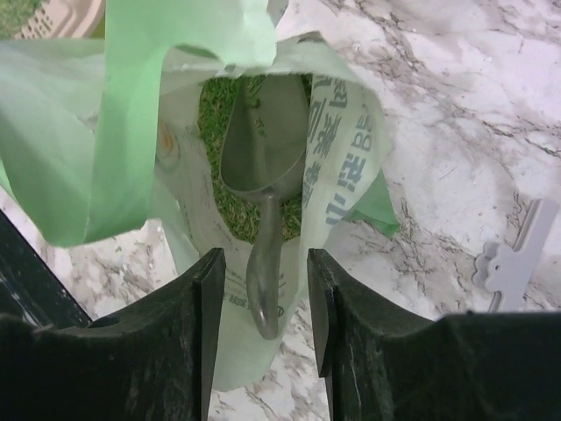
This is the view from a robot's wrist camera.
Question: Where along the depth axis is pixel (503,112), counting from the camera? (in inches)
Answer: 13.1 in

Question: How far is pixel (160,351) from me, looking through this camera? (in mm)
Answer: 65 mm

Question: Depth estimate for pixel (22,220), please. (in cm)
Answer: 47.8 cm

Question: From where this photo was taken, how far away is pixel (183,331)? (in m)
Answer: 0.080 m

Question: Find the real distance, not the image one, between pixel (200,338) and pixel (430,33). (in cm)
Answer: 38.3 cm

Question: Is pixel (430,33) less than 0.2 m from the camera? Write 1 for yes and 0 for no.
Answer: 0

